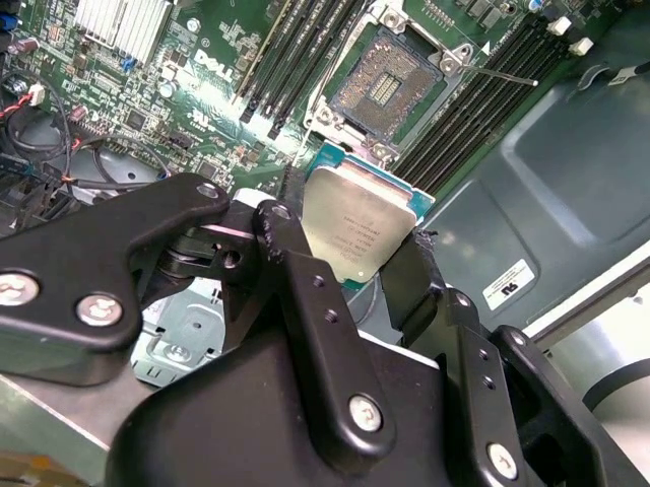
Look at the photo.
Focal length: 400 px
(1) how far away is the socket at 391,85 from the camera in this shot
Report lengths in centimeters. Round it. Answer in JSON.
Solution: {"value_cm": 26}
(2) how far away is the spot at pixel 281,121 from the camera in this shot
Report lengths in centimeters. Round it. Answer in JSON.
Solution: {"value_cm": 28}
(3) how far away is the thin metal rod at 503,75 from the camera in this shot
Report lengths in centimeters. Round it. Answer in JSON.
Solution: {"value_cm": 26}
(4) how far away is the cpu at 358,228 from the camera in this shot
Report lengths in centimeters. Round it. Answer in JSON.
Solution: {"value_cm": 15}
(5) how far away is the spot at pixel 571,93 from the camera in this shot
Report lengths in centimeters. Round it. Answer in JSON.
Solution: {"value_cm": 25}
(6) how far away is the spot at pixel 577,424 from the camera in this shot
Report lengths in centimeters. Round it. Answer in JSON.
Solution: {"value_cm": 9}
